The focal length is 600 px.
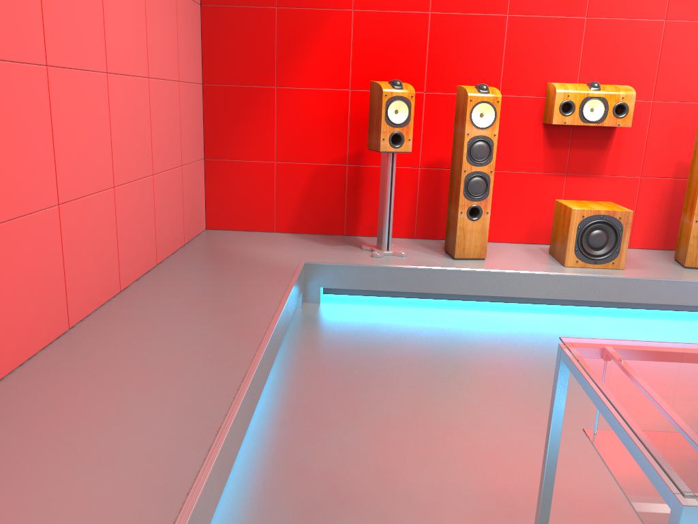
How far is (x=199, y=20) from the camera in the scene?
395 cm

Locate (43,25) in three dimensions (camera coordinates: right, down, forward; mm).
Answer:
(-1073, -829, 2122)

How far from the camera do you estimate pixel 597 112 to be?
150 inches

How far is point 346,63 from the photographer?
13.2ft

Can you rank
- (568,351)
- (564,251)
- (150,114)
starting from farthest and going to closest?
1. (564,251)
2. (150,114)
3. (568,351)

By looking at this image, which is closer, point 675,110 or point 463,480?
point 463,480

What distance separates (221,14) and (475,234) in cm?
218

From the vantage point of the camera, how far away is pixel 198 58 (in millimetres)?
3959

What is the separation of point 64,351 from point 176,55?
2.04 metres

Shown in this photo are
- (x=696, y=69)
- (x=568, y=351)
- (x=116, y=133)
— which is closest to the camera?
(x=568, y=351)

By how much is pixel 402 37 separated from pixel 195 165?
63.0 inches

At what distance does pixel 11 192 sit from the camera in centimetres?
198

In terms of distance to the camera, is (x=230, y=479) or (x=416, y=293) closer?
(x=230, y=479)

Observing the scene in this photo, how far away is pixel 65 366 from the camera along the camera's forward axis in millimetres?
2085

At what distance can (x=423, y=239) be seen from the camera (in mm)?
4288

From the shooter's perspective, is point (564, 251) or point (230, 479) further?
point (564, 251)

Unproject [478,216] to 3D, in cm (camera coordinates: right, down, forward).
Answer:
(79, -28, 368)

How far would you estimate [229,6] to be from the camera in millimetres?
3954

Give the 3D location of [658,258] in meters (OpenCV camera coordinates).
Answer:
(2.05, -0.02, 3.99)

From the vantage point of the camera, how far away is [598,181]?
13.6ft

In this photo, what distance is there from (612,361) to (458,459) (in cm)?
101

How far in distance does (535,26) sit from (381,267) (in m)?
1.89

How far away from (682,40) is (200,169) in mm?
3269
